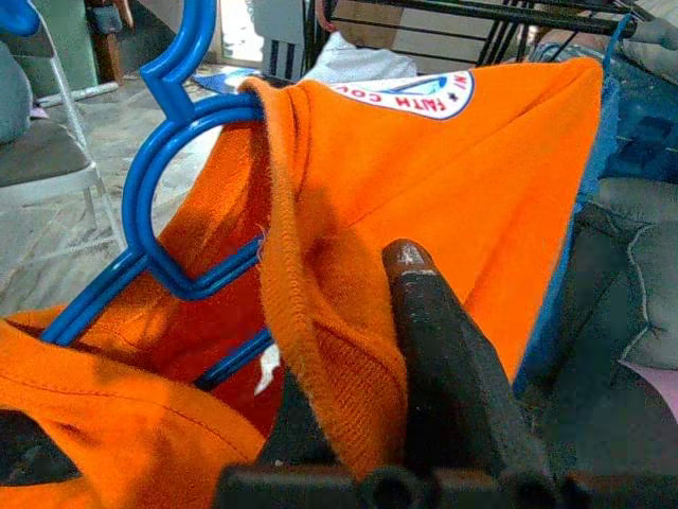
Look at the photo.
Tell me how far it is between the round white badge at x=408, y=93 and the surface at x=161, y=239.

3.8 in.

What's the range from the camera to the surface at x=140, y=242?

5.3 in.

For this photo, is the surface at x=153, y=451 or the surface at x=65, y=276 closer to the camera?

The surface at x=153, y=451.

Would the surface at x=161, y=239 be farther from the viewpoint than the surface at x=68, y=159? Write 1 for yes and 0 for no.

0

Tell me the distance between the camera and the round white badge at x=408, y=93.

5.7 in.

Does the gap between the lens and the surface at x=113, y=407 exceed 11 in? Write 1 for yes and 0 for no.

0

